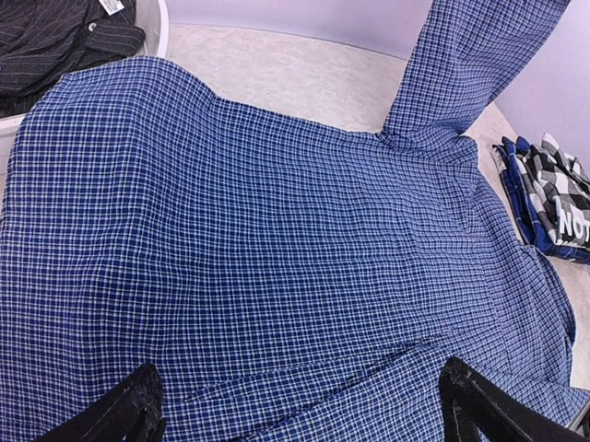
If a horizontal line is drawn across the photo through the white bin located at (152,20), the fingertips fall below it.
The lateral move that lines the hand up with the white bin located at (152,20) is 168 mm left.
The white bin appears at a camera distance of 307 mm.
